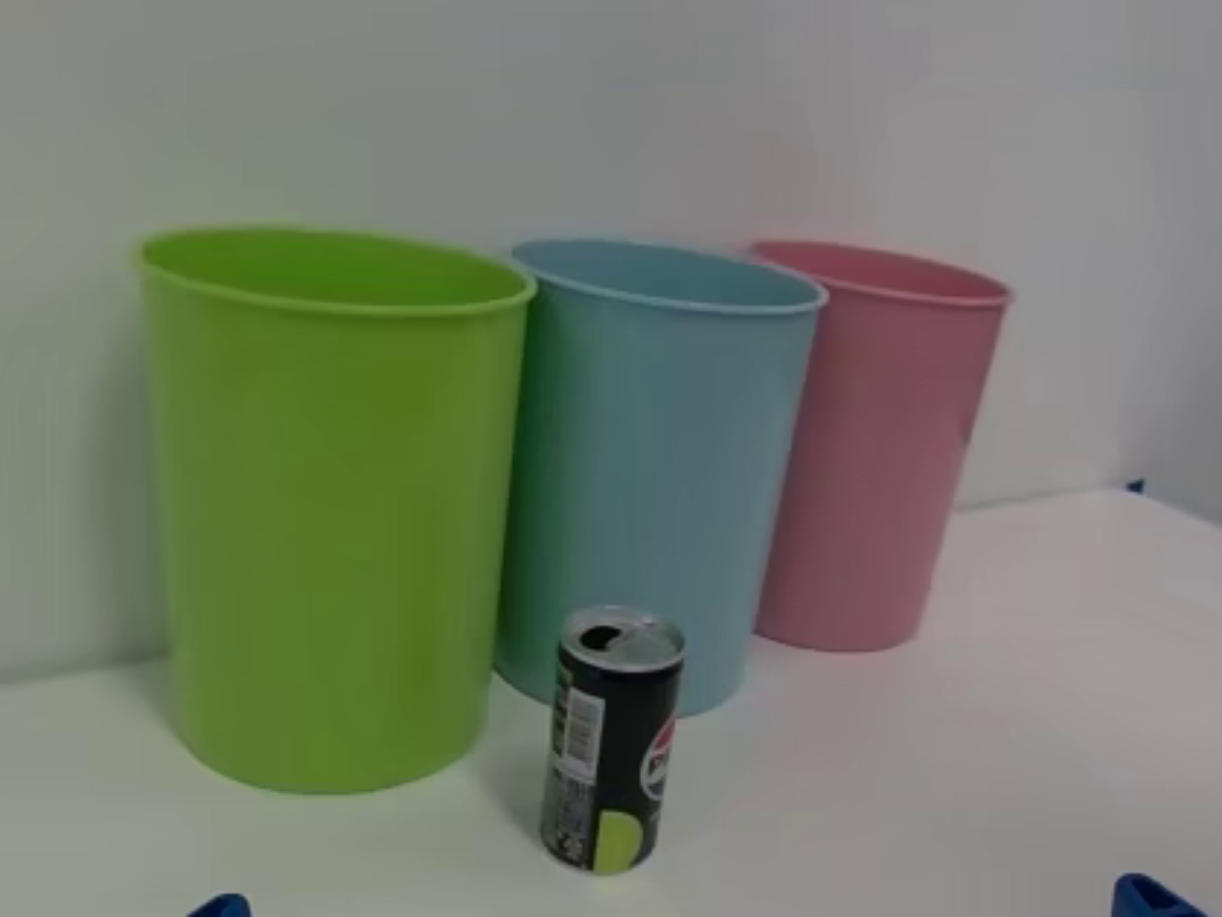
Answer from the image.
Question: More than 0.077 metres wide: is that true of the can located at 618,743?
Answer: No

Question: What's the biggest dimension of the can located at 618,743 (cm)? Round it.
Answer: Approximately 11 centimetres.

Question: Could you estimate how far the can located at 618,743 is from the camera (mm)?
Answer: The camera is 459 millimetres from the can located at 618,743.

